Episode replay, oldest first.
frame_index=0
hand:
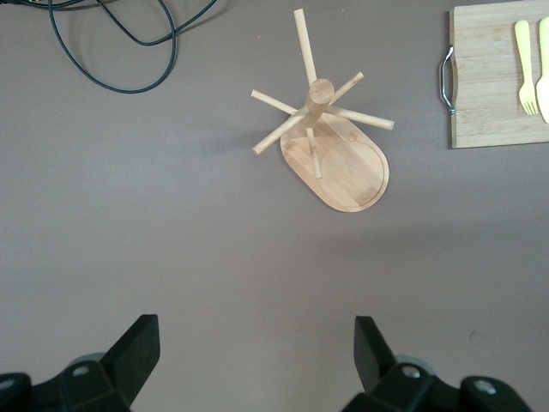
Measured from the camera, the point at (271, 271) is 63.5 cm away.
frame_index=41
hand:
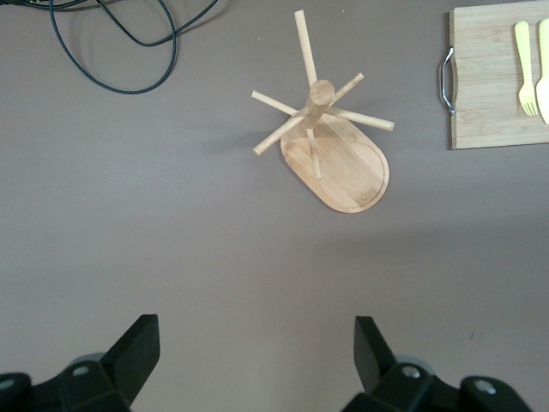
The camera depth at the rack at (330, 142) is 59.7 cm.
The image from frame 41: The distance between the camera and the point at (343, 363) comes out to 65.1 cm.
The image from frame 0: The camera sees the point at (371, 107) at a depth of 59.9 cm.
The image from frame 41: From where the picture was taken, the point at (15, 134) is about 61.7 cm away.
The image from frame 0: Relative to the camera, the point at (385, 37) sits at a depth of 58.6 cm.
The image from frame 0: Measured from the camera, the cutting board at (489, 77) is 57.3 cm away.
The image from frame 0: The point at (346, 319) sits 64.2 cm from the camera.
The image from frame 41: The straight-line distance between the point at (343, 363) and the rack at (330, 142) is 42.9 cm.
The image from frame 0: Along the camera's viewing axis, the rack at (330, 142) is 59.6 cm out.
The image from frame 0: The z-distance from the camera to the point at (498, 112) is 57.9 cm.
